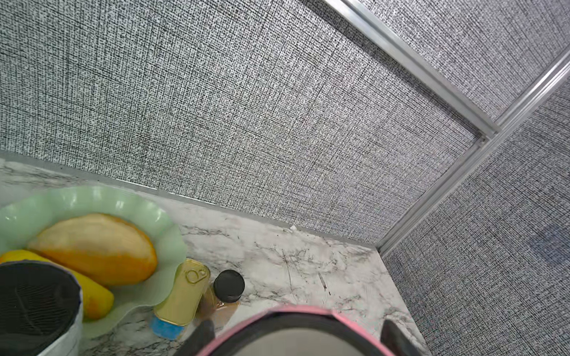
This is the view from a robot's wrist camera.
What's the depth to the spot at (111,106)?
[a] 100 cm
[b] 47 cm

[b]

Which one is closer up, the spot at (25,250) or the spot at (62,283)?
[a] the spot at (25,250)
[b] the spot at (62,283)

[b]

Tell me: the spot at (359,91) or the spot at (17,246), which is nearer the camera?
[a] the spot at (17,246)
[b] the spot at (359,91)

[a]

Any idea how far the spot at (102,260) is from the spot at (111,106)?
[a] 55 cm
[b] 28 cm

[b]

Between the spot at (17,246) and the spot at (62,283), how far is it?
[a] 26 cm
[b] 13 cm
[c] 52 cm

[a]

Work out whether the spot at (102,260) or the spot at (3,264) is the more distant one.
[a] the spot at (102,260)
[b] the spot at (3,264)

[a]

